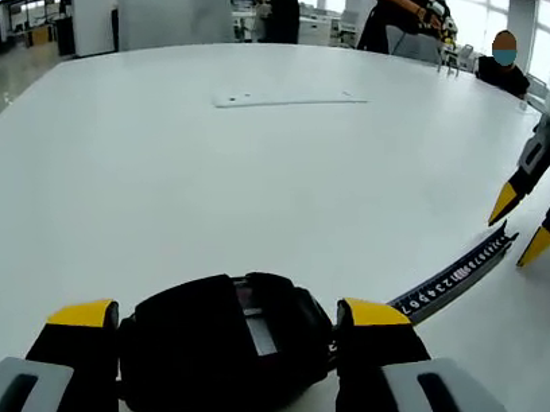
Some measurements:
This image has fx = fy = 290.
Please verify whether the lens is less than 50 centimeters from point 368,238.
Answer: Yes.
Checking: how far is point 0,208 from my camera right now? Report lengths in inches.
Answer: 7.6 inches.
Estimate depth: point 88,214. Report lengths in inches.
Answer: 8.4 inches.
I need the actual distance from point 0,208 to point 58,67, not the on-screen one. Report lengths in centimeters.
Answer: 72.3 centimeters.
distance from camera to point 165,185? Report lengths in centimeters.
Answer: 25.8 centimeters.
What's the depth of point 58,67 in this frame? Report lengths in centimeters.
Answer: 62.3 centimeters.
